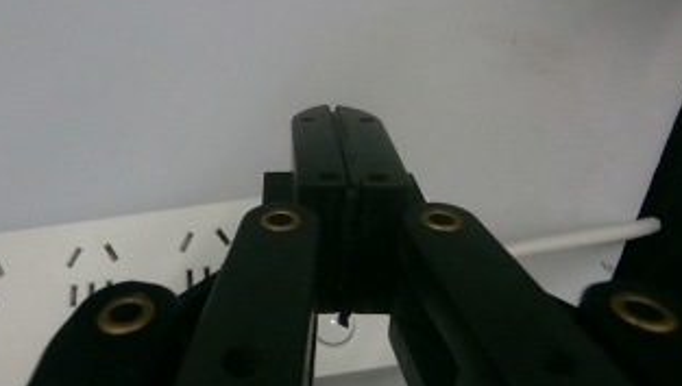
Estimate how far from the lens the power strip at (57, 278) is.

Estimated at 16.7 cm.

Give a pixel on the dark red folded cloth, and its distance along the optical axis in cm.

This image doesn't seem to have a dark red folded cloth in it.

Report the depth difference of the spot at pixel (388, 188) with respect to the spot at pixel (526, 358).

The gap is 3.0 cm.

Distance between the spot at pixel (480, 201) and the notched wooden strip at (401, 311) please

I can't see the notched wooden strip here.

